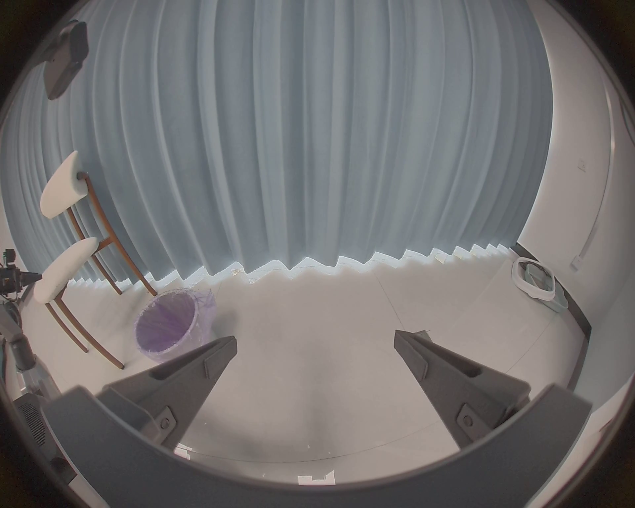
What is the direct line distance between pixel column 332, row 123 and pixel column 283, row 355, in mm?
About 800 millimeters apart.
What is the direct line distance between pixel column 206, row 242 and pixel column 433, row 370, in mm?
About 856 millimeters apart.
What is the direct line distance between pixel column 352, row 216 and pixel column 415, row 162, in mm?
About 368 millimeters apart.
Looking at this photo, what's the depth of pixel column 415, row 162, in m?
It's roughly 0.609 meters from the lens.
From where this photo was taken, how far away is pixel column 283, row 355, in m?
Estimated at 0.535 meters.
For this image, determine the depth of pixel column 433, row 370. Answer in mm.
Estimated at 59 millimeters.
